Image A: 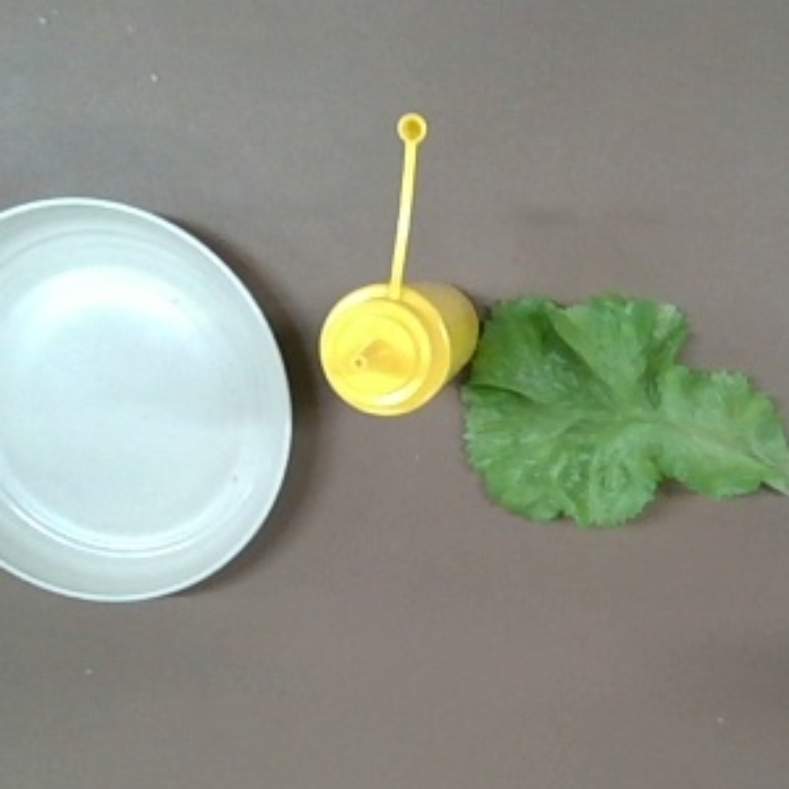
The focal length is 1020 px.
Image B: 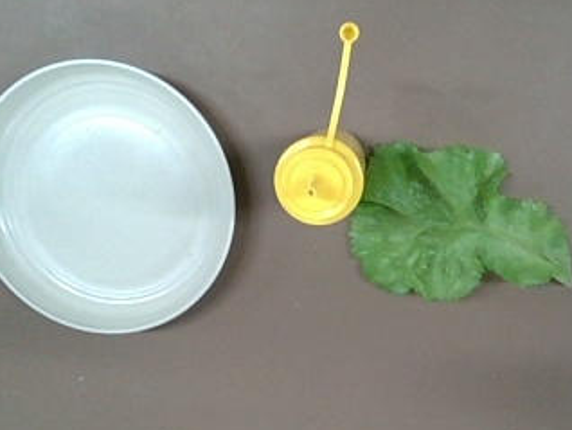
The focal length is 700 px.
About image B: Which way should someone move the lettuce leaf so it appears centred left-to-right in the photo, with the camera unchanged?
left
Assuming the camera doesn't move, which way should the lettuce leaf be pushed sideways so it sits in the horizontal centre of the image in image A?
left
